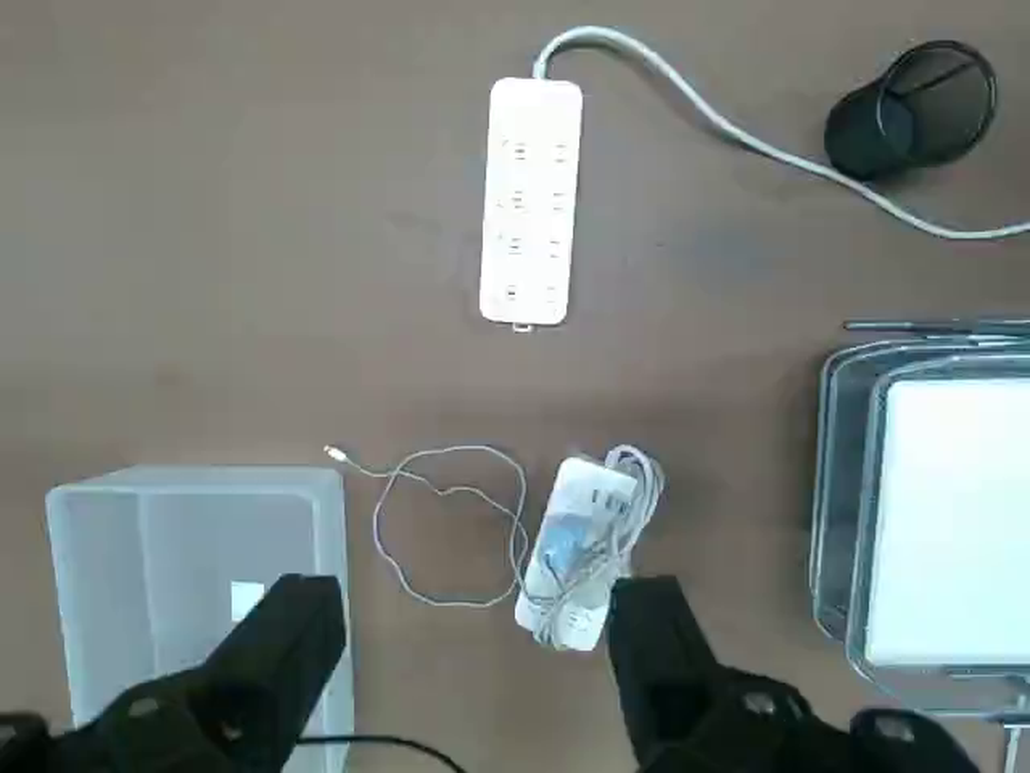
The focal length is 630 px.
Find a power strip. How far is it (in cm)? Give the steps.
Position in the image: (535, 113)
Endpoints: (522, 329), (537, 80)
Apparent size = sqrt((537 - 522)^2 + (329 - 80)^2) = 249 px
True size: about 21.8 cm
Distance = focal length * true size / apparent size = 630 * 21.8 / 249 = 55.2 cm
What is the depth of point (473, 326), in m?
0.60
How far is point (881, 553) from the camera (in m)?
0.45
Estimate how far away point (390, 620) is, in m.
0.66
